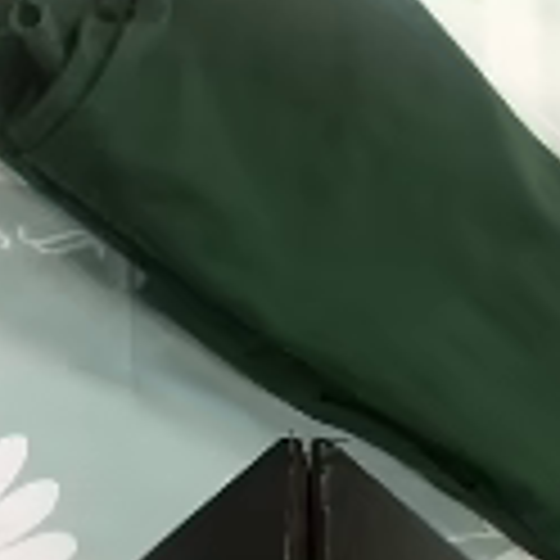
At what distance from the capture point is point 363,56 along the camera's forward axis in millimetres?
455

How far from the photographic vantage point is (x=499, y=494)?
0.46m

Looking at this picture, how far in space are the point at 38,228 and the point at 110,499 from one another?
0.10 meters

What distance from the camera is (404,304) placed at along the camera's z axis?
44.3cm

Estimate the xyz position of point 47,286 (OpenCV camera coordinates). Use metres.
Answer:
(-0.080, 0.002, 0.380)

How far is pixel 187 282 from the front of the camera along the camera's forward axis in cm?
40.2

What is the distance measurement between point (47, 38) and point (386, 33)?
0.509 feet

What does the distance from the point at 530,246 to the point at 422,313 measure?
0.08 m

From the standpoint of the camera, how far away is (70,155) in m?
0.38

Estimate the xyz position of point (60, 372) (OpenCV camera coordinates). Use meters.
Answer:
(-0.075, 0.032, 0.376)

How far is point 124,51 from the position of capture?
38.9 centimetres

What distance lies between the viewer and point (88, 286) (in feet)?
1.27

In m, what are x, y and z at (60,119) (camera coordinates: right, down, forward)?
(-0.074, -0.054, 0.374)

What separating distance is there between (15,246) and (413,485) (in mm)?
194

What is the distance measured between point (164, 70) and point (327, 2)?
0.09 m

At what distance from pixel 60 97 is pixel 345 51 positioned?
0.428ft

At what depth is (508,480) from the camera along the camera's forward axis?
0.46m

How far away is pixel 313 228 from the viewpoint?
425 mm
